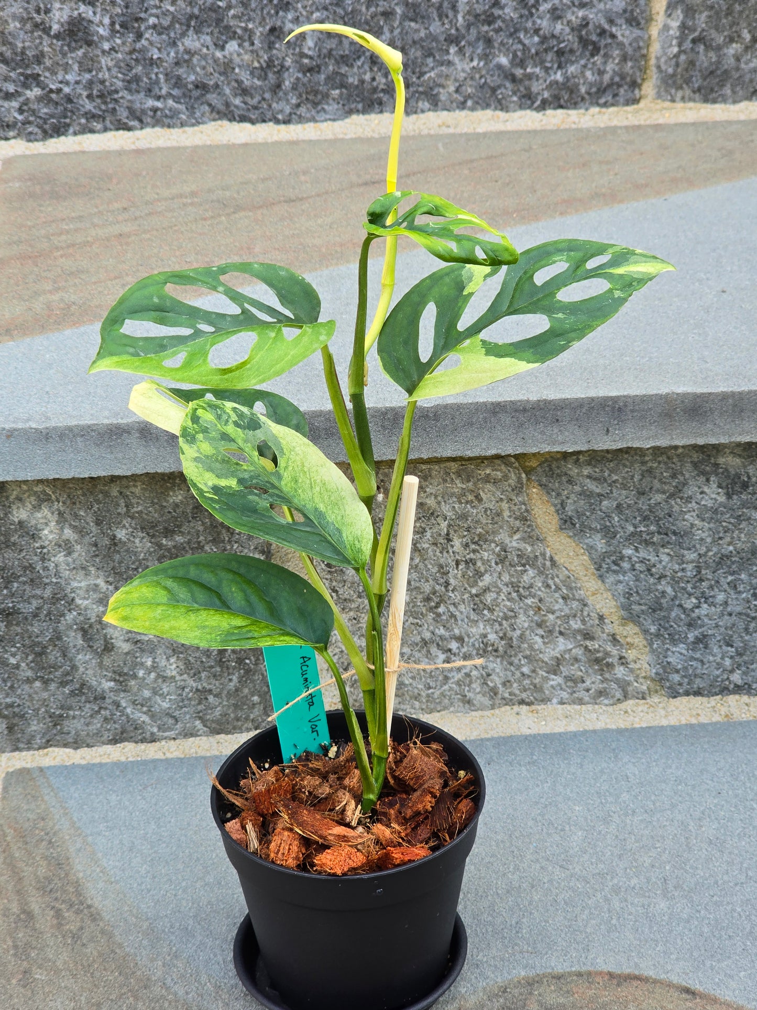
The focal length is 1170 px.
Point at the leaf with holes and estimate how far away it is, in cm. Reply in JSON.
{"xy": [509, 301], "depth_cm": 46.3}
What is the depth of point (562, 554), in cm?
63.9
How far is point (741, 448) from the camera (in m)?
0.61
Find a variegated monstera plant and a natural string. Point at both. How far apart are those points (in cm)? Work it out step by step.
Variegated monstera plant: pixel (272, 436), depth ≈ 41.9 cm
Natural string: pixel (398, 668), depth ≈ 49.8 cm
Difference in the image plane ≈ 10.5 cm
Depth difference = 49.8 − 41.9 = 7.9 cm
Straight-line distance = √(difference in the image plane² + depth difference²) = √(10.5² + 7.9²) = 13.1 cm
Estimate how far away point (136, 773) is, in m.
0.65
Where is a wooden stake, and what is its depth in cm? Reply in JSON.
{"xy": [399, 586], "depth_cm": 49.5}
